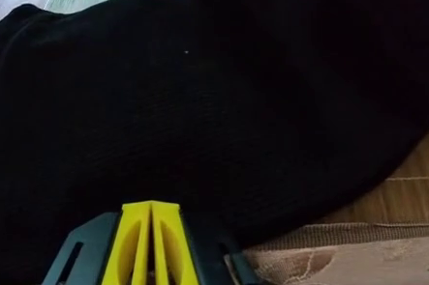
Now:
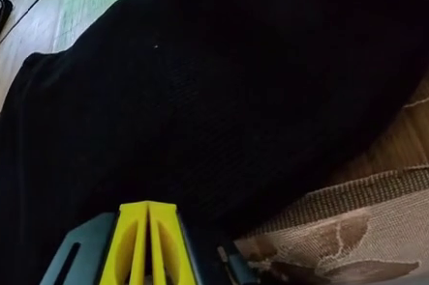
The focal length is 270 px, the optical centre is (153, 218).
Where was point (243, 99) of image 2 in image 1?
[270, 135]
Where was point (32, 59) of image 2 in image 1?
[24, 10]
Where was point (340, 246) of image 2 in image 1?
[307, 270]
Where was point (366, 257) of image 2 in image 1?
[320, 282]
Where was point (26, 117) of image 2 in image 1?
[7, 70]
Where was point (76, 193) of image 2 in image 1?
[68, 172]
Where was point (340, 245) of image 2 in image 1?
[307, 270]
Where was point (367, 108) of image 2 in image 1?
[363, 175]
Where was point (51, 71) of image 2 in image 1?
[47, 30]
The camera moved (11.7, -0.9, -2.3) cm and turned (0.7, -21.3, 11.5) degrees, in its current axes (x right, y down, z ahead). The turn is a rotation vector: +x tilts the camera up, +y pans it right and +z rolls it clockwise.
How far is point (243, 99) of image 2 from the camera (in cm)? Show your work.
In image 1: (270, 135)
Lens distortion: too large to triangulate
Depth by eye ≈ 24.3 cm
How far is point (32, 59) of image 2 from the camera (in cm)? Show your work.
In image 1: (24, 10)
Lens distortion: too large to triangulate
Depth by eye ≈ 57.3 cm
